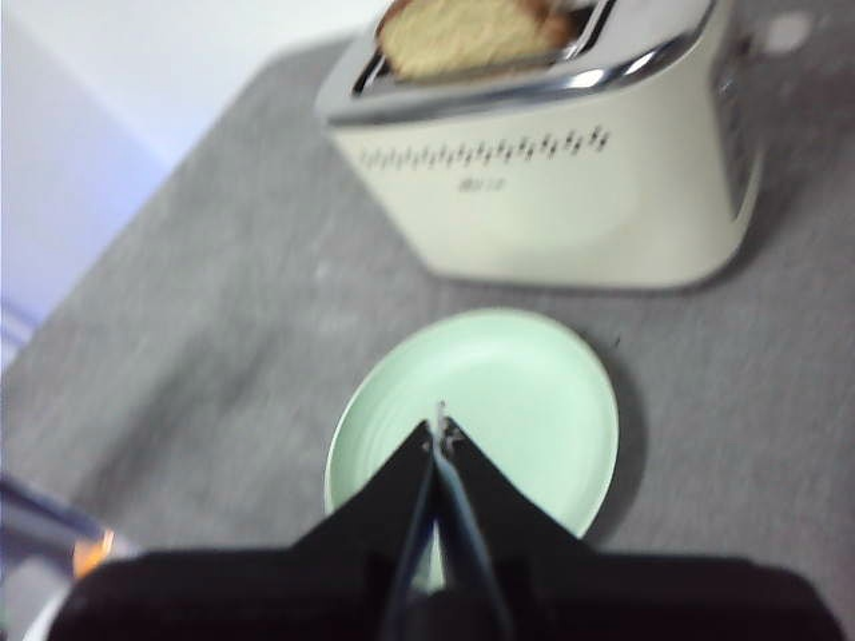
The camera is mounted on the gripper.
**If you had to nudge the toaster into the gripper's reach, which direction, right or left, in the camera frame would you nudge it?**
left

**If a wipe transition reveals the image starting from the left edge, is the gripper revealed before or after the toaster?**
before

